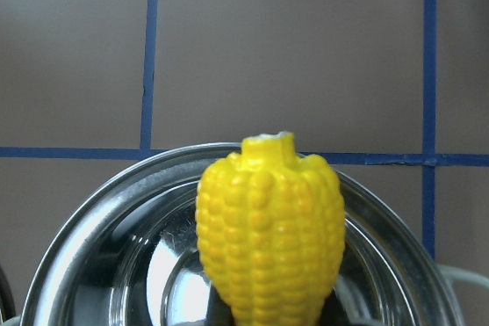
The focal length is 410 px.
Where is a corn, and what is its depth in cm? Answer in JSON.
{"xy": [269, 215], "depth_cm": 12.8}
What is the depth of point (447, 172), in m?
0.33
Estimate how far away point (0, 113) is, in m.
0.39
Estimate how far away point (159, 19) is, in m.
0.38
